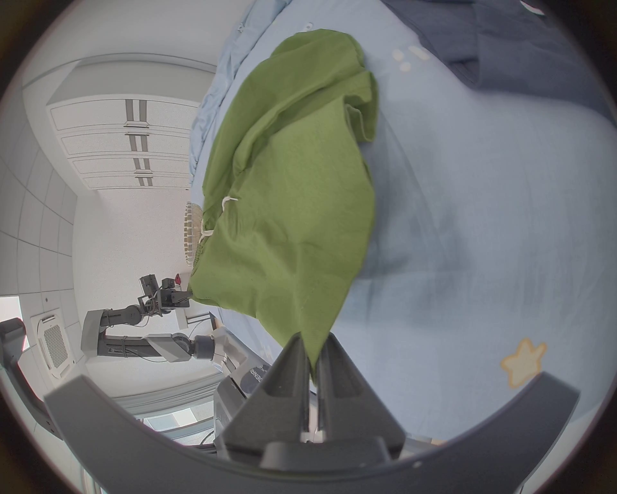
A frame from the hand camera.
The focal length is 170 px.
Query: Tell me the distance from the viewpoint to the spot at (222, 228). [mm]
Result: 257
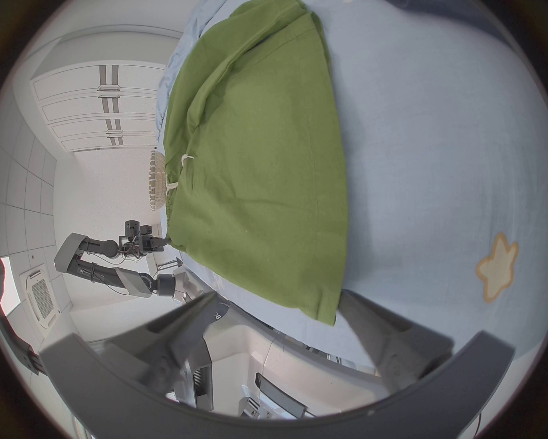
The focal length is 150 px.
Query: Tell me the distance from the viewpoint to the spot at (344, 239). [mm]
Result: 86
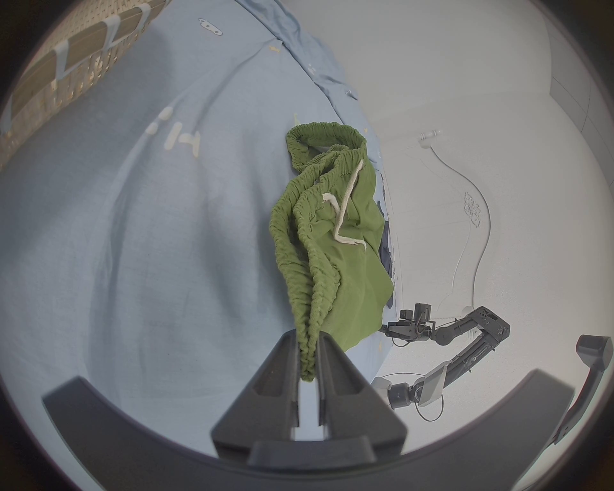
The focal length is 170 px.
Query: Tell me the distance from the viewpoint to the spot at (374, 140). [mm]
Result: 722
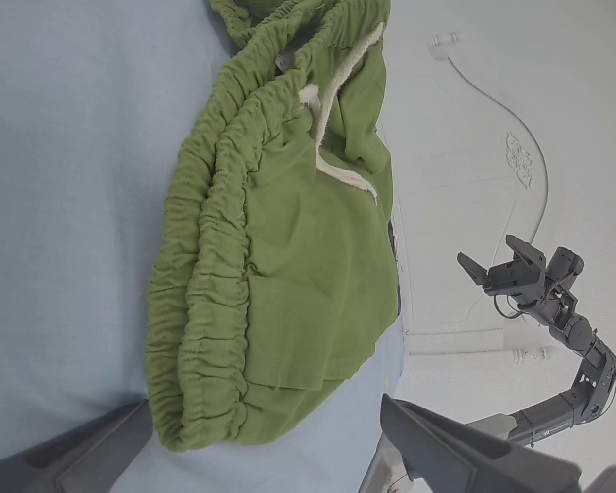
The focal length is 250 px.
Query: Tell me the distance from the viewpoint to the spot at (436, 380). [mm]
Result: 725
